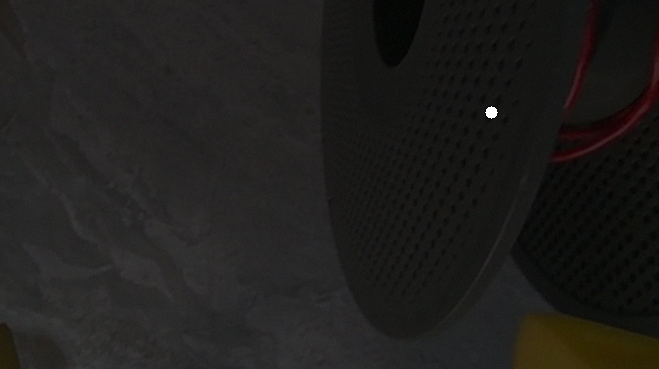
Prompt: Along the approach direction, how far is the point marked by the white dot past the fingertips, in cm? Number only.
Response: 4.7

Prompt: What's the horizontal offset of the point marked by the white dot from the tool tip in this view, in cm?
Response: right 4.3

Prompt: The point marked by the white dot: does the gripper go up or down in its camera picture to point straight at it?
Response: up

